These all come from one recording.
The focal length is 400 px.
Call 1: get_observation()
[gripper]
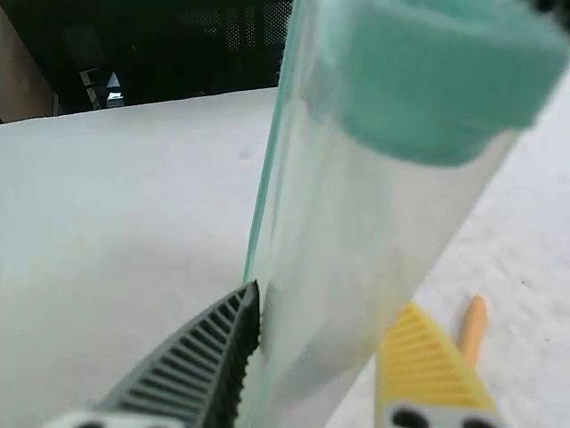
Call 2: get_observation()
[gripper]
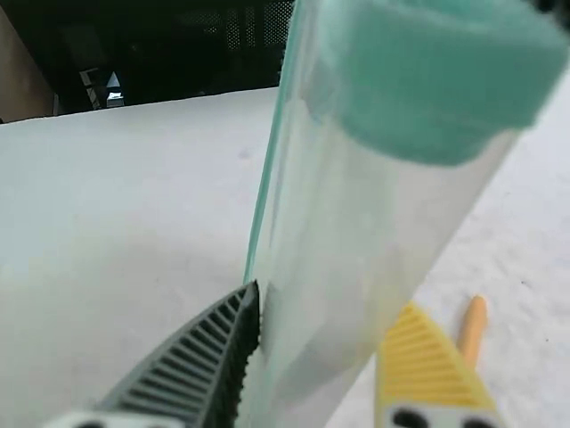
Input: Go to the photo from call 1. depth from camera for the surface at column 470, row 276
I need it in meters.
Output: roughly 0.280 m
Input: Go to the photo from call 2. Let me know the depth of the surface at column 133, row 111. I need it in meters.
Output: roughly 0.436 m
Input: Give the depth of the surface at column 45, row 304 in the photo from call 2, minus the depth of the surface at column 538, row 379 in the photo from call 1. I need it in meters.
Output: 0.038 m
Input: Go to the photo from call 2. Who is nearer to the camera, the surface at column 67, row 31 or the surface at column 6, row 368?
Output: the surface at column 6, row 368
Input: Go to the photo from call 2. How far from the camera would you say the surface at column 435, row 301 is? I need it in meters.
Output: roughly 0.267 m
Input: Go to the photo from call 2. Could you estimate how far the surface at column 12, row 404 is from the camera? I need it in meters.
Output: roughly 0.221 m
